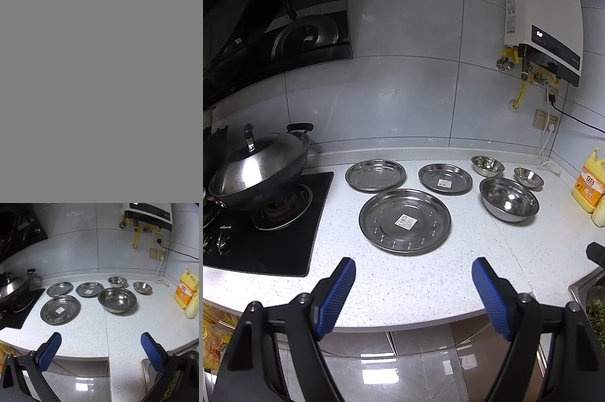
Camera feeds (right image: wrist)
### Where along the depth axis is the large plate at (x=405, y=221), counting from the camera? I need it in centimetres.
45.0

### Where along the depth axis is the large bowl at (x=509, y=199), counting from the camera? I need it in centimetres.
51.7

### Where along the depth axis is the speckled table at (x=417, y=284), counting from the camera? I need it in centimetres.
32.1

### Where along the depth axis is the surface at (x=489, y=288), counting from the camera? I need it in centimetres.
8.2

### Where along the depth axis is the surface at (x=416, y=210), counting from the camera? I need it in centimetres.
48.3

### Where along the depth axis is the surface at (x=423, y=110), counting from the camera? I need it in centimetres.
61.1

